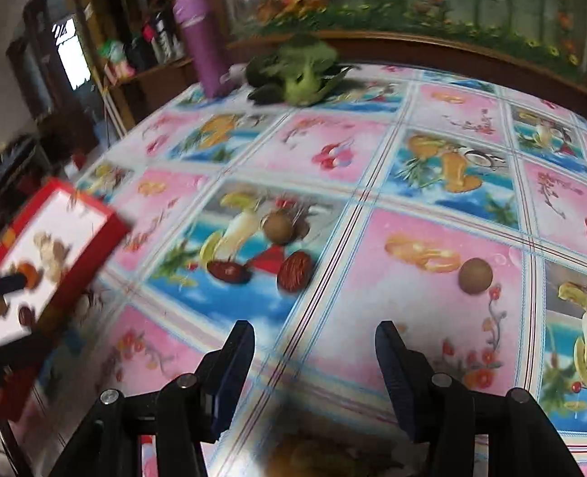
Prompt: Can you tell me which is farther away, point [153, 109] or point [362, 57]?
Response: point [153, 109]

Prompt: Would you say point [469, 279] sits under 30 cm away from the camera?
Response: yes

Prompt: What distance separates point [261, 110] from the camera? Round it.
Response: 36 cm

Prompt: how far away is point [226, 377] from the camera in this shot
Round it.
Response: 8 cm

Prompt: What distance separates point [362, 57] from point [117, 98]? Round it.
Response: 169 cm

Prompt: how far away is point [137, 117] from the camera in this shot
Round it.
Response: 173 cm

